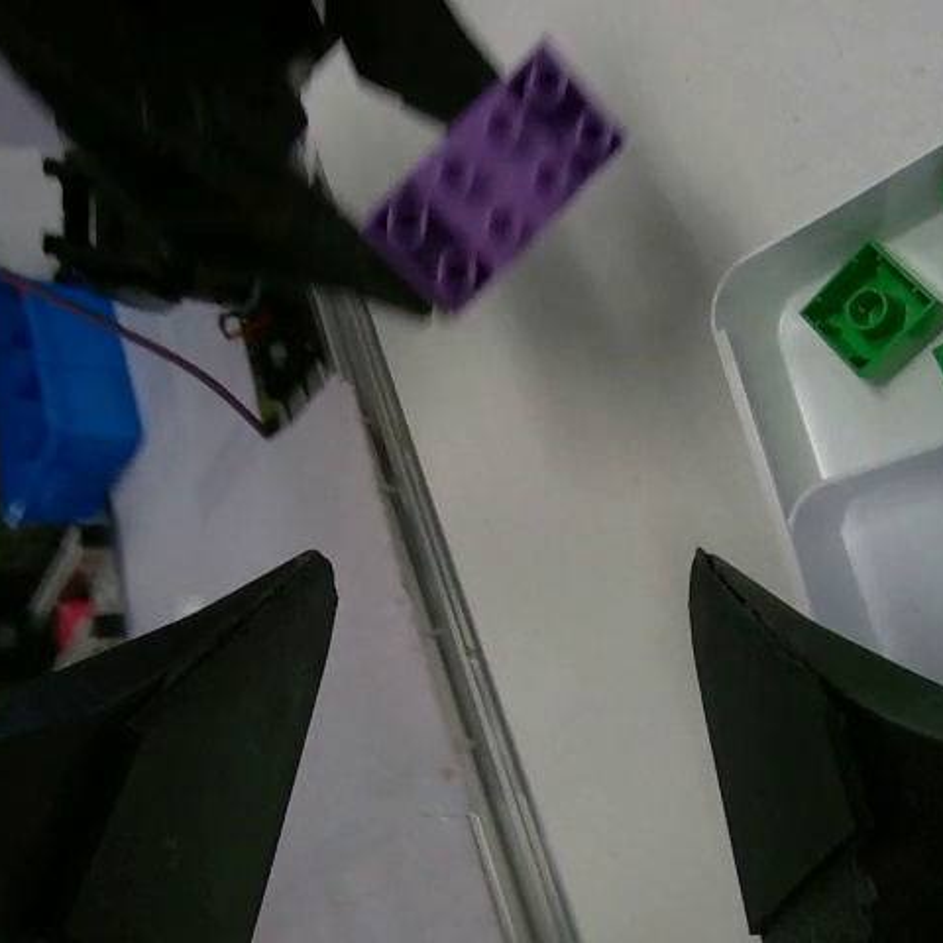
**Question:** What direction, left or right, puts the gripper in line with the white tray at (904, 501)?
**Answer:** Right

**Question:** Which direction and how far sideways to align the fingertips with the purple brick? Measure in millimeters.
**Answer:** Right 3 mm

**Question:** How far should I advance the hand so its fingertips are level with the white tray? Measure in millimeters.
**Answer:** ~74 mm

